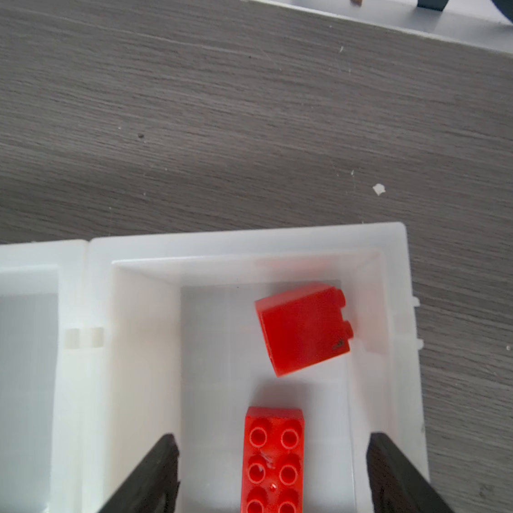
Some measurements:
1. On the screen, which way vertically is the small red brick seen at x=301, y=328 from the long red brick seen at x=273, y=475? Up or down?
Up.
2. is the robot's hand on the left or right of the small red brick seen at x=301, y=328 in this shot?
Left.
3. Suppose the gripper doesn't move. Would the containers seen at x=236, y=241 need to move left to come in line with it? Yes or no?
No.
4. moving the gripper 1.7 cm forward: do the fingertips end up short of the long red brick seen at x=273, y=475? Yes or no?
Yes.
